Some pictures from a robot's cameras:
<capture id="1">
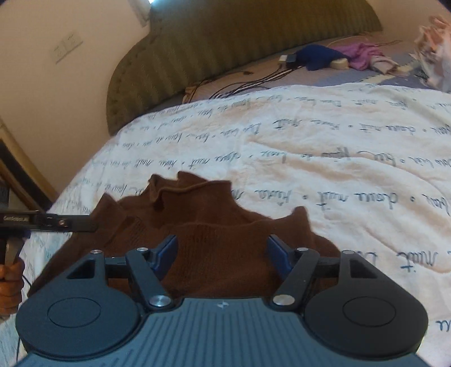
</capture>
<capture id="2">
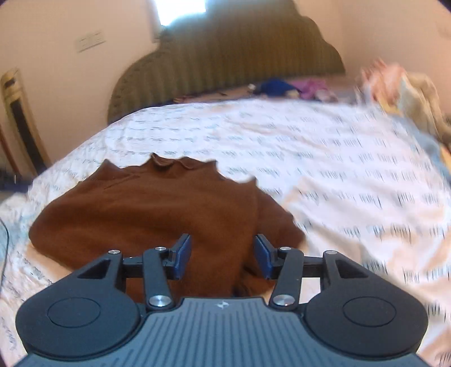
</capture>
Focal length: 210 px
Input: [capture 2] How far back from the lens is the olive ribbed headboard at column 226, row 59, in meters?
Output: 1.152
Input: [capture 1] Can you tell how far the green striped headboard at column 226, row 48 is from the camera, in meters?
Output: 0.838
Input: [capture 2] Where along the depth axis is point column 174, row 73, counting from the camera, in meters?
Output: 1.066
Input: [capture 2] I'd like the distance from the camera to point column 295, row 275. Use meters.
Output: 0.071
